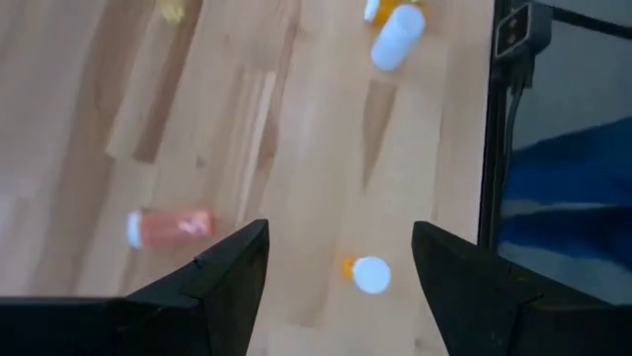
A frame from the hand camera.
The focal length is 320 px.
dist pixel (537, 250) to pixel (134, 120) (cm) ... 42.7
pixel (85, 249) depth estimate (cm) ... 27.3
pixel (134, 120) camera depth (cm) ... 29.7
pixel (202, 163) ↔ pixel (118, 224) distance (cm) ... 9.0
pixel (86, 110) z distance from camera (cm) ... 29.2
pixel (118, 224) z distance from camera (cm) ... 28.0
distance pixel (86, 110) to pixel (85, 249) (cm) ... 12.7
